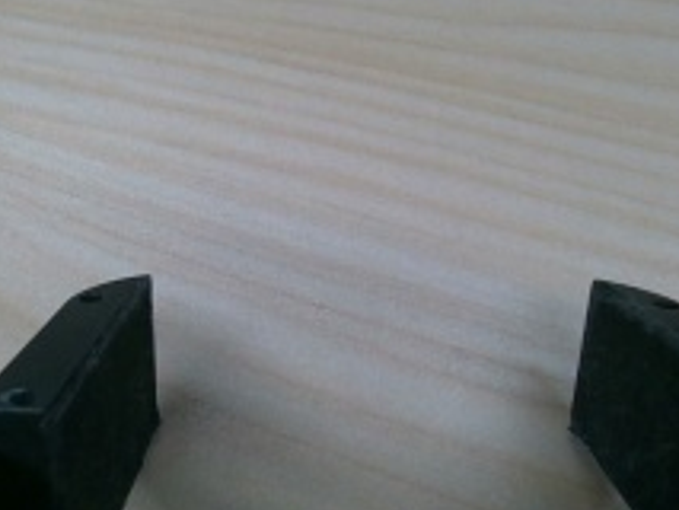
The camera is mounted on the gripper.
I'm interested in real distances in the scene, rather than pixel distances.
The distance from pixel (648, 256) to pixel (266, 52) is eight centimetres.
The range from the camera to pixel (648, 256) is twelve centimetres.
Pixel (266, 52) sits fourteen centimetres from the camera.
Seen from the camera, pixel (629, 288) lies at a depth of nine centimetres.
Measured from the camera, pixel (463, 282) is twelve centimetres away.
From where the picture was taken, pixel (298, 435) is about ten centimetres away.
